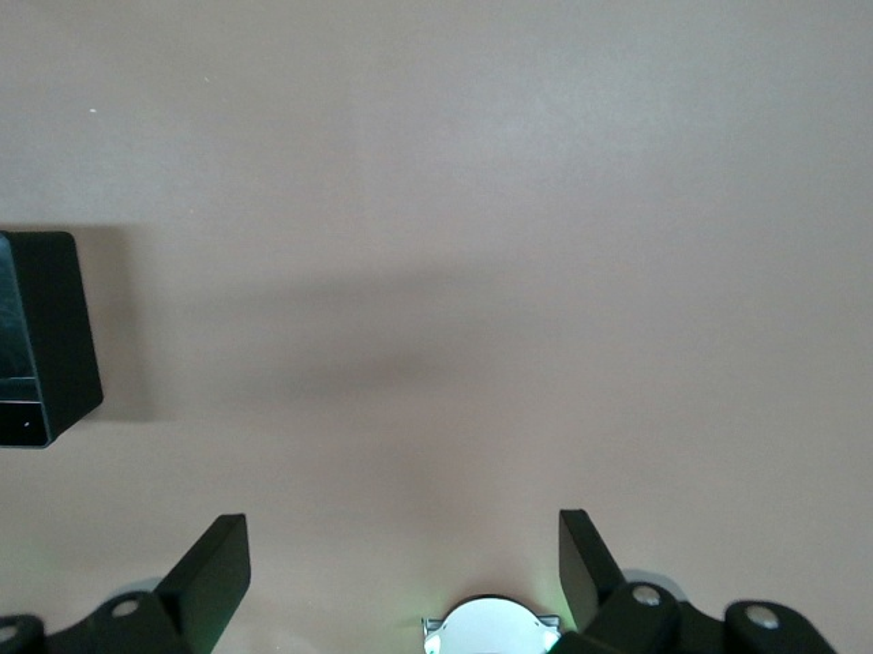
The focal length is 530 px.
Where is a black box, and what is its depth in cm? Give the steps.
Position in the image: (49, 378)
Endpoints: (51, 232), (51, 442)
Size in the image = 442 − 232 = 210 px
True size ≈ 22.8 cm
Depth = focal length × true size / size in the image = 530 × 22.8 / 210 = 57.5 cm
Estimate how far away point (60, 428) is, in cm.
57.7
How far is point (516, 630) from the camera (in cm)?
67.9
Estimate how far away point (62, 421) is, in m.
0.58
